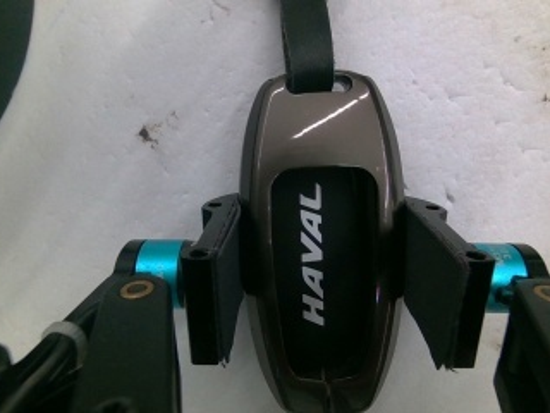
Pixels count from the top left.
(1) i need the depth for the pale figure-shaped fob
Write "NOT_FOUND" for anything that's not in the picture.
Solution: NOT_FOUND
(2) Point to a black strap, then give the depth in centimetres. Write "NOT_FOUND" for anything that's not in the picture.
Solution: column 308, row 43, 8.2 centimetres
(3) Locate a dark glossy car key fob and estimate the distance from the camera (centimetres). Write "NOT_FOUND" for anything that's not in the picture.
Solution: column 318, row 258, 8.3 centimetres
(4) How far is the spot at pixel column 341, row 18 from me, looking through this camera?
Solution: 10.2 centimetres
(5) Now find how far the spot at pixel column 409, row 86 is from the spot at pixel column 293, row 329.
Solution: 7.2 centimetres
